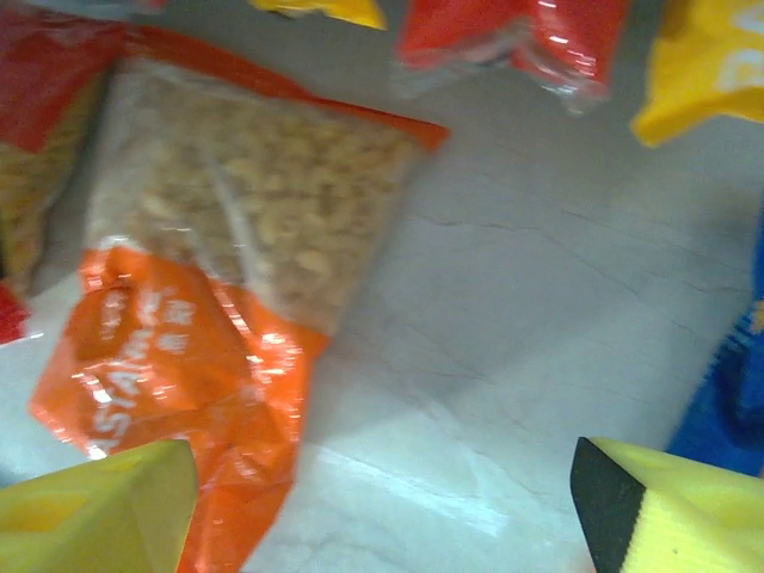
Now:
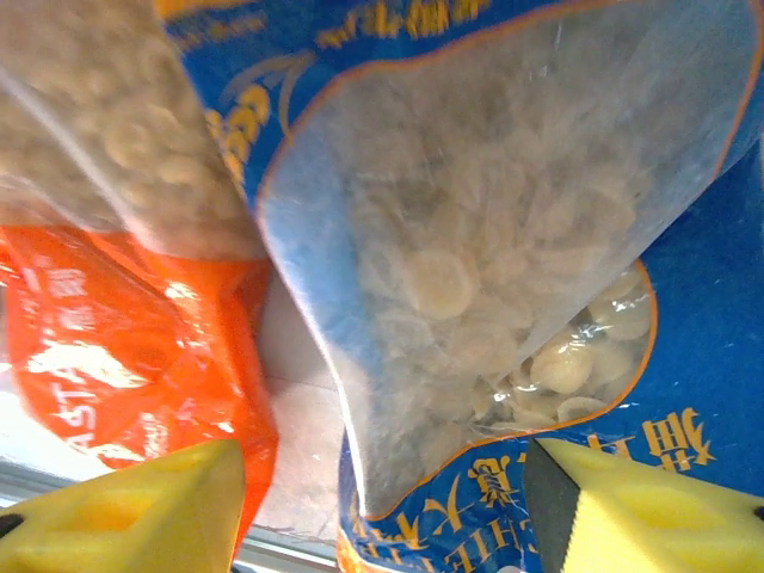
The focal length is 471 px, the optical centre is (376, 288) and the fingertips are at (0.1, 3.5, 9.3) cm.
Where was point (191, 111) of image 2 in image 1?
[339, 224]
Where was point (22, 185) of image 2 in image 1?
[178, 230]
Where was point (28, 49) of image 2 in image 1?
[231, 144]
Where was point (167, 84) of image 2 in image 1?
[324, 201]
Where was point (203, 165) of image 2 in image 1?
[332, 263]
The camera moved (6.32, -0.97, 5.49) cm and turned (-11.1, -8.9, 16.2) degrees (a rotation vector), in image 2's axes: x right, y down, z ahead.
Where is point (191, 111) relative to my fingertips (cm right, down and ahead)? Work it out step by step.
In image 1: (339, 224)
Lens distortion: small
Corrected for the turn = (339, 224) rotated by (11.1, 8.9, -16.2) degrees = (381, 132)
Shift in x = 381 − 191 = 190 px
Pixels from centre = 381 − 376 = 5 px
Depth = (focal length × move right − pixels from centre × move ahead) / shift = (471 × 6.32 − 5 × 5.49) / 190 = (2976.72 − 27.45) / 190 = 2949.27 / 190 = 15.5 cm
Right of the camera = (x − centre x) × depth / focal length = (191 − 376) × 15.5 / 471 = -6.1 cm
Down from the camera = (y − centre y) × depth / focal length = (111 − 288) × 15.5 / 471 = -5.8 cm
From the fingertips = (right, down, depth) − fingertips = (-6.1, -5.8, 15.5) − (0.1, 3.5, 9.3) = (-6.2, -9.3, 6.2) cm
Would the fingertips close on that exact spot? no
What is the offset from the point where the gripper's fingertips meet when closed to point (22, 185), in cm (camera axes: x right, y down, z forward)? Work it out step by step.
In image 1: (178, 230)
Lens distortion: small
Corrected for the turn = (178, 230) rotated by (11.1, 8.9, -16.2) degrees = (233, 188)
Shift in x = 233 − 22 = 211 px
Pixels from centre = 233 − 376 = -143 px
Depth = (focal length × move right − pixels from centre × move ahead) / shift = (471 × 6.32 − (-143) × 5.49) / 211 = (2976.72 − (-785.07)) / 211 = 3761.79 / 211 = 17.8 cm
Right of the camera ≈ -13.6 cm
Down from the camera ≈ -3.9 cm
From the fingertips = (right, down, depth) − fingertips = (-13.6, -3.9, 17.8) − (0.1, 3.5, 9.3) = (-13.7, -7.4, 8.5) cm
Would the fingertips close on that exact spot? no
